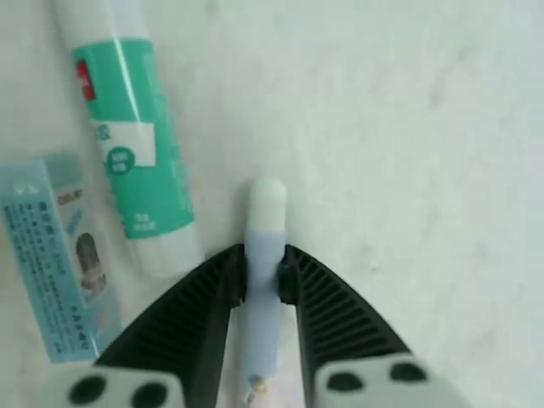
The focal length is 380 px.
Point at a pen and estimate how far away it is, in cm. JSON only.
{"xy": [259, 246], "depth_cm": 13.3}
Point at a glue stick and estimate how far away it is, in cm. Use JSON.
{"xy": [136, 137], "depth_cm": 12.0}
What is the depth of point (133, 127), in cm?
11.9
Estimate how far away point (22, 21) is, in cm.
12.7
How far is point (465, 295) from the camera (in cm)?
16.8
